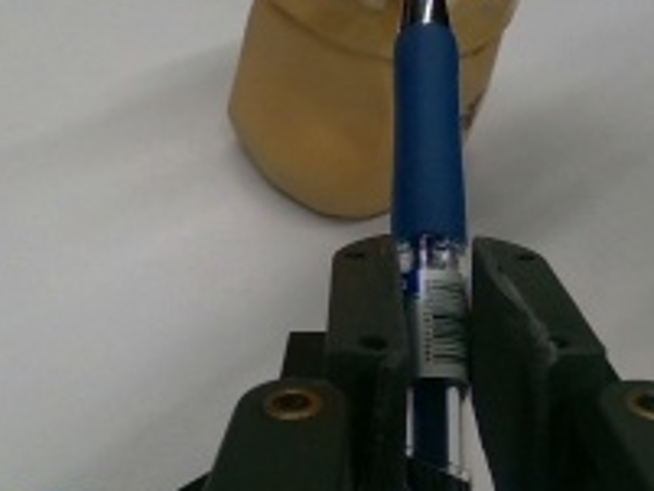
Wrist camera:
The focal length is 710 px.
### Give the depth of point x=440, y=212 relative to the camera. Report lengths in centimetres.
9.5 centimetres

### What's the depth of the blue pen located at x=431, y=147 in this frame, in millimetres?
99 millimetres

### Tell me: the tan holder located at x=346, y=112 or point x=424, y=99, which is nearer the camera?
point x=424, y=99

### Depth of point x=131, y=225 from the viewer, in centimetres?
21.7 centimetres

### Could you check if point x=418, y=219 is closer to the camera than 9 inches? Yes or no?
yes

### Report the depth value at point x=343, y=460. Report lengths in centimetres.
6.2 centimetres

